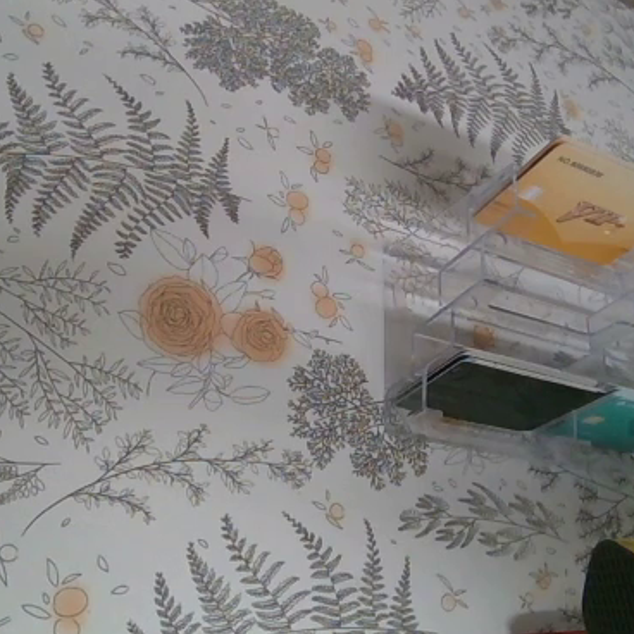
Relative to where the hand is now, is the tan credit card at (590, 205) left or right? The tan credit card at (590, 205) lies to the gripper's right.
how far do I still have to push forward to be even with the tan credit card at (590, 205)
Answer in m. Counting only the direction the gripper points, the tan credit card at (590, 205) is ahead of the jaw tips by 0.228 metres.
